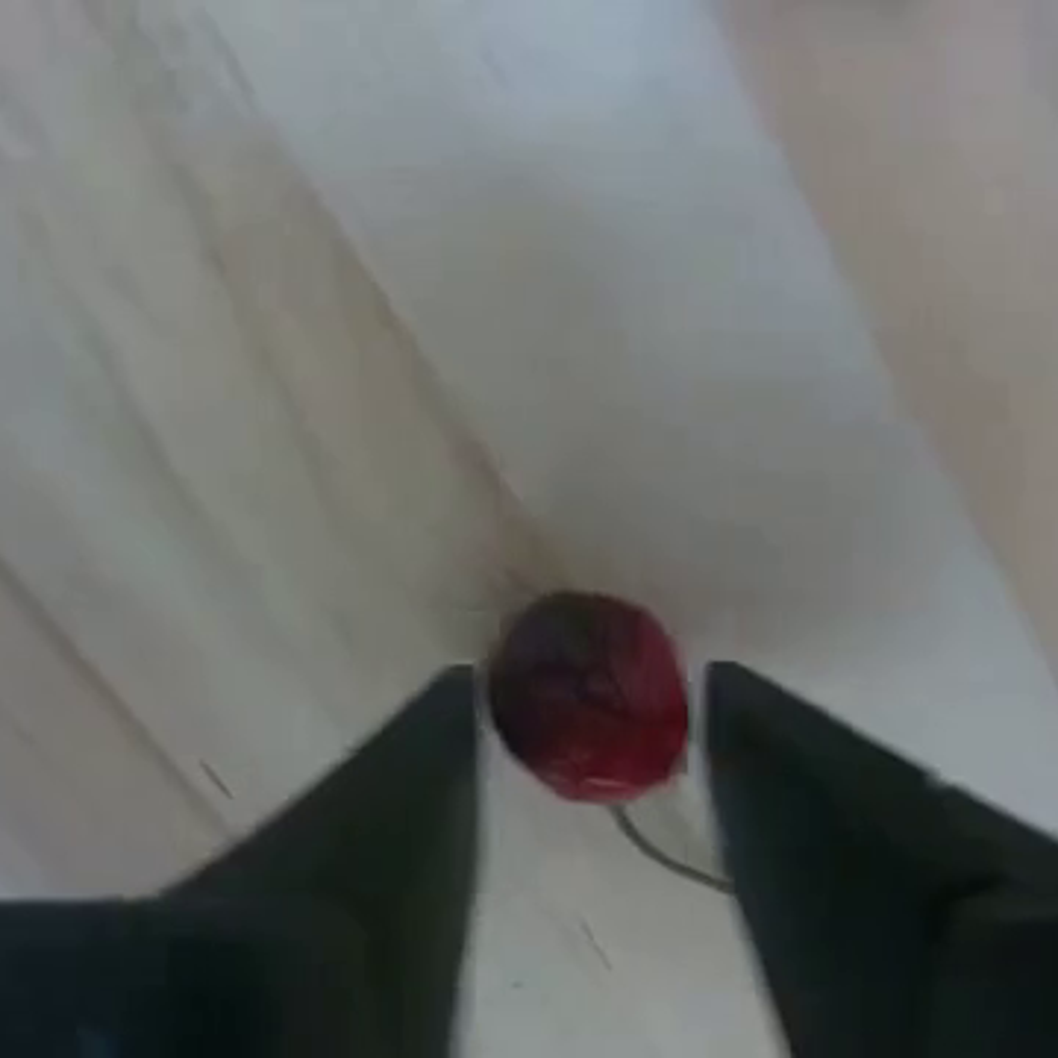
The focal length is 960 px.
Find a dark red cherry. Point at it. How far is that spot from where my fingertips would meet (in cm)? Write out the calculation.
Where the fingertips would meet: pixel (594, 694), depth ≈ 10.9 cm
Dark red cherry: pixel (586, 697), depth ≈ 9.9 cm
Ahead = object depth − fingertip depth = 9.9 − 10.9 = -1.0 cm
Right of the fingertips ≈ -0.2 cm
Down from the fingertips ≈ -0.1 cm
Distance = √(ahead² + right² + down²) = √((-1.0)² + (-0.2)² + (-0.1)²) = 1.0 cm
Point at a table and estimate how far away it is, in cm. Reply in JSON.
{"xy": [941, 351], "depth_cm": 10.7}
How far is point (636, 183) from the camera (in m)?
0.101
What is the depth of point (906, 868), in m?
0.062
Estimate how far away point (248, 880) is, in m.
0.059
